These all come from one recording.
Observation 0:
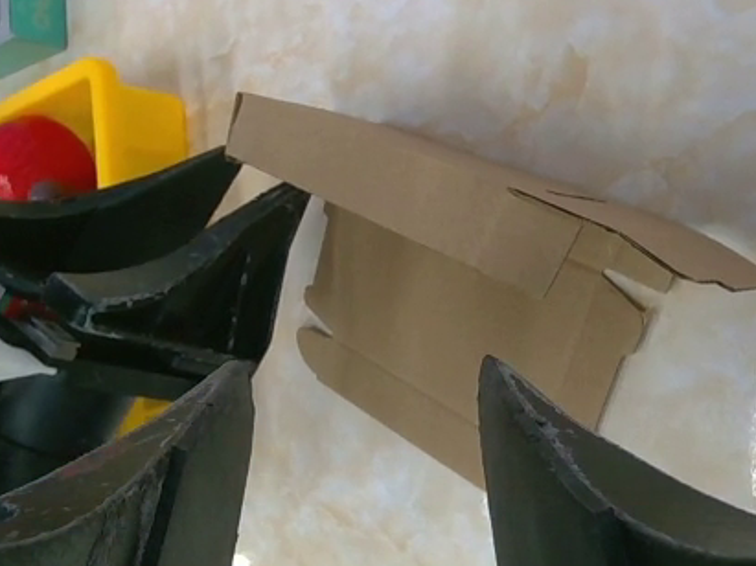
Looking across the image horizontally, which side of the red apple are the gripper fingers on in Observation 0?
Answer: Right
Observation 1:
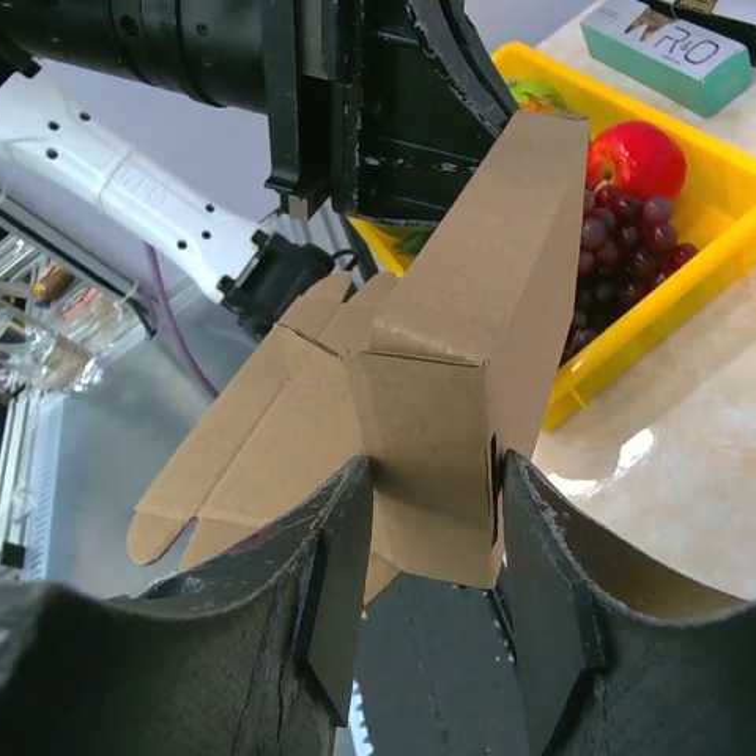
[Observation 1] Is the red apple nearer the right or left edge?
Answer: Right
